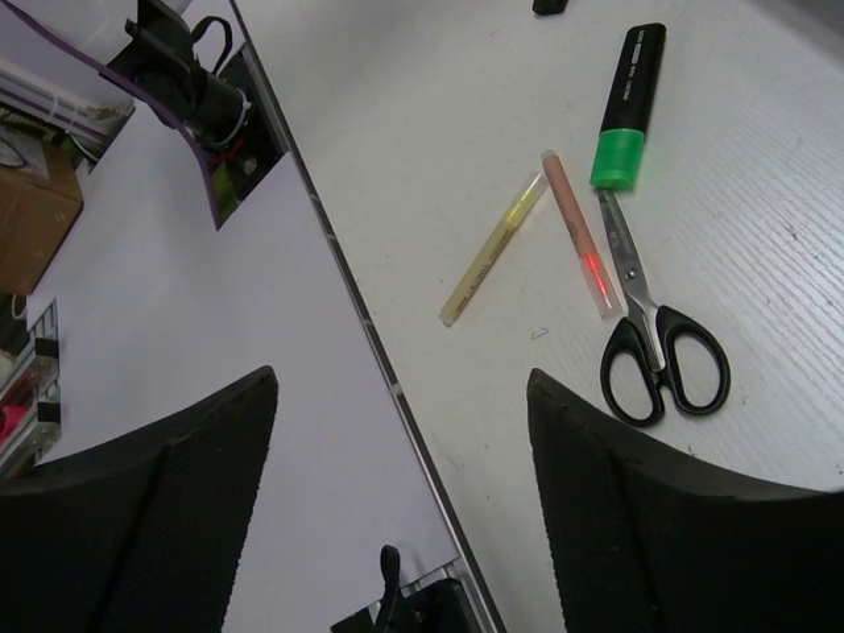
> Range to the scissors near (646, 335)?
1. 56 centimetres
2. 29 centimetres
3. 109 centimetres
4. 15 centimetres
2. 29 centimetres
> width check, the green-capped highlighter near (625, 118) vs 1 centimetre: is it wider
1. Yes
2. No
1. Yes
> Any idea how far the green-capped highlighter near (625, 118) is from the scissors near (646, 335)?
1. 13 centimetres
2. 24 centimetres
1. 13 centimetres
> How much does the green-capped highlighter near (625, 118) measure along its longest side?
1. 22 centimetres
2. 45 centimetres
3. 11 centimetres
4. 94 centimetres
3. 11 centimetres
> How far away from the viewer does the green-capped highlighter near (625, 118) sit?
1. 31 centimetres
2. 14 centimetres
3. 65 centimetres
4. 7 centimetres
1. 31 centimetres
